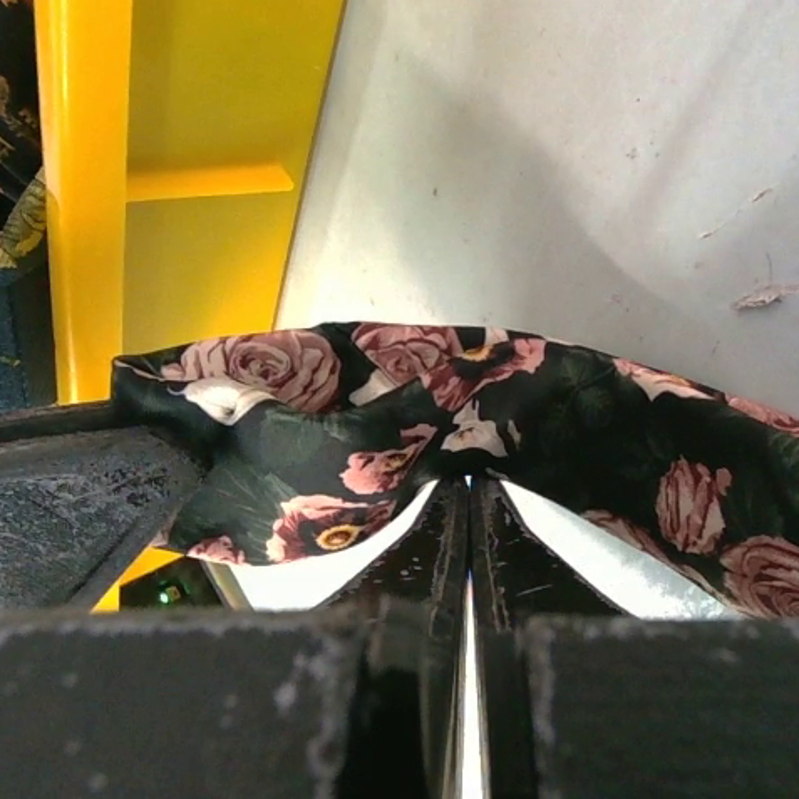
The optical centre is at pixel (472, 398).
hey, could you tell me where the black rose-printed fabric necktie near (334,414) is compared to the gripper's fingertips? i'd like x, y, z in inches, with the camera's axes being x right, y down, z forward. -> [-0.9, -0.6, -1.1]
